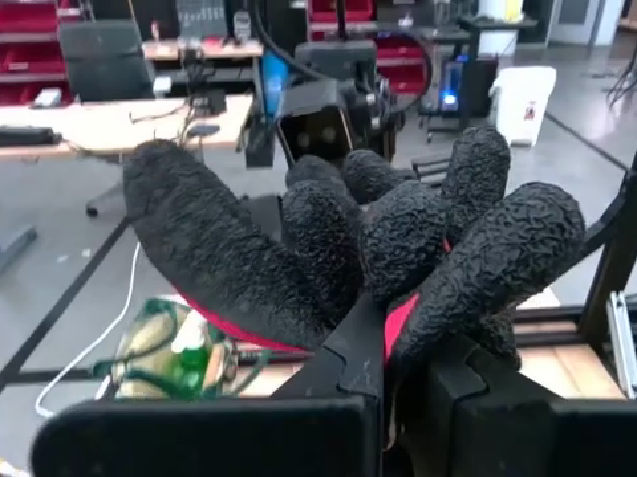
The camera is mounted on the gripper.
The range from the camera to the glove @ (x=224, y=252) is 0.4 ft.
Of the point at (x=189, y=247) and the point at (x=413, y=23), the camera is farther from the point at (x=413, y=23).
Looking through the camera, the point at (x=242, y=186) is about 10.4 ft away.
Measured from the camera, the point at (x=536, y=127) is 11.6 ft away.
